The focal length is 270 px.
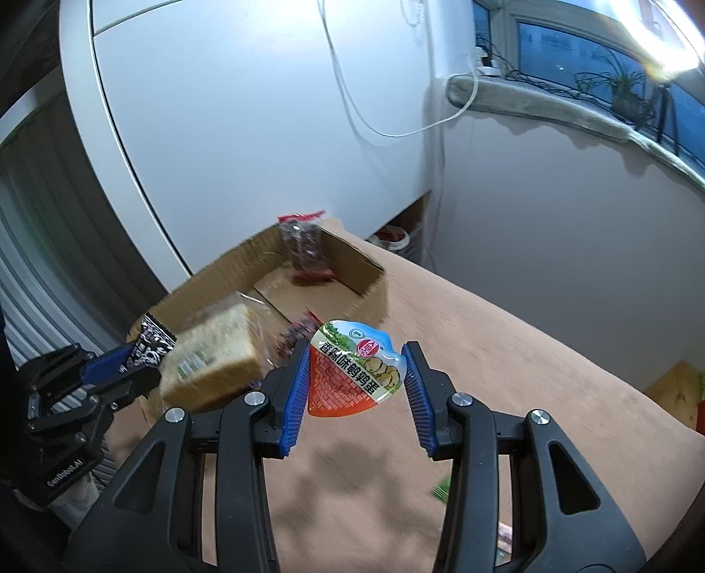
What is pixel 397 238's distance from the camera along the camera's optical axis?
0.76m

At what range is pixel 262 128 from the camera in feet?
1.00

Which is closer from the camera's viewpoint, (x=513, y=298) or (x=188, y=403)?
(x=188, y=403)

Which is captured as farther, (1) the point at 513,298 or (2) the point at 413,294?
(1) the point at 513,298

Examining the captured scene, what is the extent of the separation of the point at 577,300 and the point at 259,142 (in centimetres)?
78.9

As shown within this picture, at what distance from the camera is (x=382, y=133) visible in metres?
0.48

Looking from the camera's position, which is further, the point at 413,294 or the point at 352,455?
the point at 413,294

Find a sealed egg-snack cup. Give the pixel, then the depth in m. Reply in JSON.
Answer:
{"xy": [353, 368], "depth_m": 0.106}

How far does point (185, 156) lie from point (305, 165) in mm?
188

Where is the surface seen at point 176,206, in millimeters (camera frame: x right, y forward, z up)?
(-214, 266, 86)

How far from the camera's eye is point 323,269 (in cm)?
30.9

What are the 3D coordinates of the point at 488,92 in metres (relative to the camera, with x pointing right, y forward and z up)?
(0.288, 0.428, 0.399)

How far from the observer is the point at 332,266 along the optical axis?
31.7 centimetres

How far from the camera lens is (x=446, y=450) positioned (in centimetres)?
6.2

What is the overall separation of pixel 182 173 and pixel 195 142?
40 mm

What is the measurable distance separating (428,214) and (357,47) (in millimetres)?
538

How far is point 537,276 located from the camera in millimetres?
611

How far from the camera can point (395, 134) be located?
50.4cm
